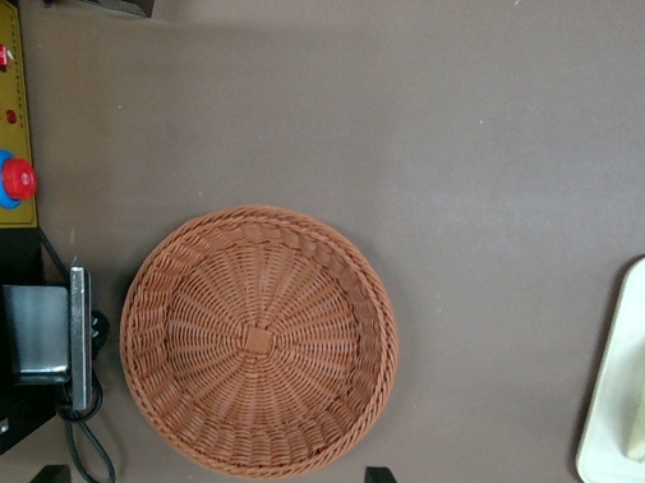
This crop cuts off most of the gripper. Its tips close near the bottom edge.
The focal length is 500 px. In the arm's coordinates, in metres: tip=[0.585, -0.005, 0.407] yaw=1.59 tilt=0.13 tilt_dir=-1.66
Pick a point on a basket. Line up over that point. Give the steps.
Basket: pixel (258, 340)
Going straight down, the gripper lands at: (292, 308)
Offset right in the picture ≈ -0.038 m
Offset up in the picture ≈ -0.036 m
Picture right, in the arm's axes = (cos(yaw), sin(yaw)) = (cos(1.59), sin(1.59)) = (-0.019, 1.000)
Picture up, in the arm's axes = (-sin(yaw), cos(yaw)) = (-1.000, -0.019)
Move = offset right * picture right + offset up * picture up = -0.038 * (-0.019, 1.000) + (-0.036) * (-1.000, -0.019) = (0.037, -0.037) m
Goal = tip + move = (0.585, -0.005) + (0.037, -0.037) = (0.622, -0.042) m
Distance to move = sqrt(0.037^2 + (-0.037)^2) = 0.052 m
Lined up already (within 0.02 m)? 0.052 >= 0.02, so no
